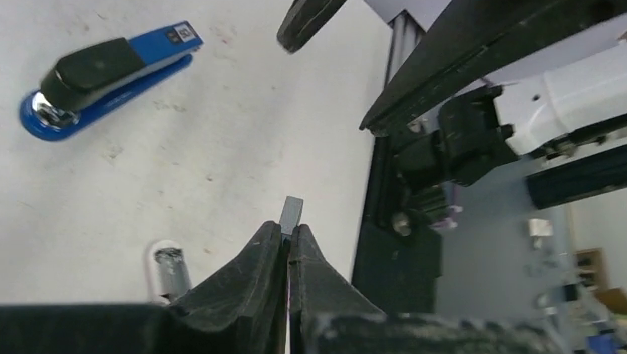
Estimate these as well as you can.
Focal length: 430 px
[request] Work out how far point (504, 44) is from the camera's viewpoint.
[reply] It's roughly 0.143m from the lens.
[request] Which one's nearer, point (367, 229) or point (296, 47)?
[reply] Point (296, 47) is closer to the camera.
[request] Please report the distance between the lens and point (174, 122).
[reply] It's 0.358m away.
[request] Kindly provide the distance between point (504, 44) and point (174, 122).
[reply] roughly 0.279m
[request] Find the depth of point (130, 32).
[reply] The depth is 0.358m.
